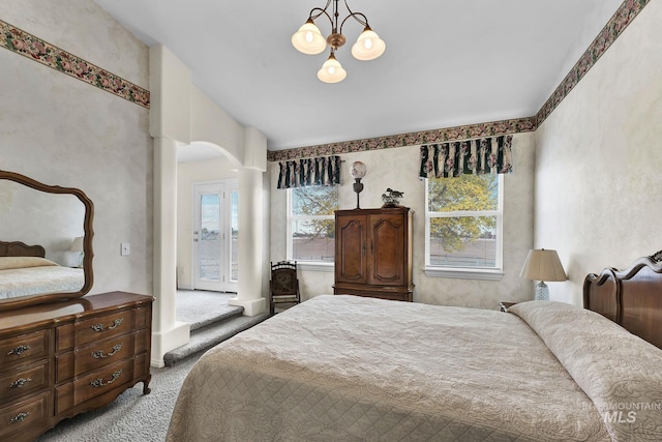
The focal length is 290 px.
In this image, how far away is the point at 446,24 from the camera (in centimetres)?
226

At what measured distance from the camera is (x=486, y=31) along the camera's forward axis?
229cm

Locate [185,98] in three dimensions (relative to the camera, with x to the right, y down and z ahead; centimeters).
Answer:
(-148, -124, 298)

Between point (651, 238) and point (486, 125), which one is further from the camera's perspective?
point (486, 125)

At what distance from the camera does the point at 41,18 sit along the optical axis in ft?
6.88

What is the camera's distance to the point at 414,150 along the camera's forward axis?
3.77 metres

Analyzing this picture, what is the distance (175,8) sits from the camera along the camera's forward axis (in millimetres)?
2357

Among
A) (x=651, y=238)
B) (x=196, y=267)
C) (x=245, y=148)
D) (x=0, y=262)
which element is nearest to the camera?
(x=651, y=238)

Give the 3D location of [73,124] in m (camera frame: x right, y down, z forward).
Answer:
(-2.00, -0.75, 2.28)

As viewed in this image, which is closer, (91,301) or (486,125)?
(91,301)

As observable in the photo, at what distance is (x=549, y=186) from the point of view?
2795 millimetres

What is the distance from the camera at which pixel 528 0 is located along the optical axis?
201 cm

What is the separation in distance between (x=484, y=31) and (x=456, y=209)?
194 cm

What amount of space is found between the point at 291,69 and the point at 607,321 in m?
3.01

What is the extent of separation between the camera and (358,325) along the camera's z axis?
184 centimetres

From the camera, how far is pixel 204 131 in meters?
3.30

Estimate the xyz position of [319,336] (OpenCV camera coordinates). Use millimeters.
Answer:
(-67, 648, 1645)

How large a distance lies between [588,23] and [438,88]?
3.83 feet

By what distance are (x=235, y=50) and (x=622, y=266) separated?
3291 mm

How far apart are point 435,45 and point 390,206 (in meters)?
1.67

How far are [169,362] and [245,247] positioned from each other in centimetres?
169

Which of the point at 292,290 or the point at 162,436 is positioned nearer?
the point at 162,436

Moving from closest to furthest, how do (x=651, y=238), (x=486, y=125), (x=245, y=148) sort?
(x=651, y=238) < (x=486, y=125) < (x=245, y=148)
